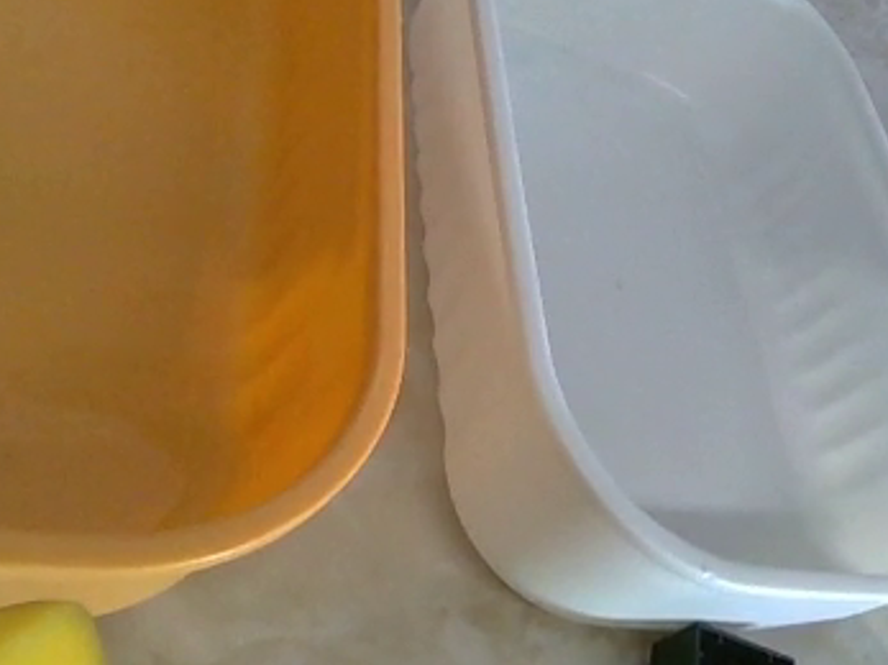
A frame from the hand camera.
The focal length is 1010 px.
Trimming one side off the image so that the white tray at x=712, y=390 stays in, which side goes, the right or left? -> left
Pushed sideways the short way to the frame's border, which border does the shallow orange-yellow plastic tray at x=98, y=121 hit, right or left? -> left
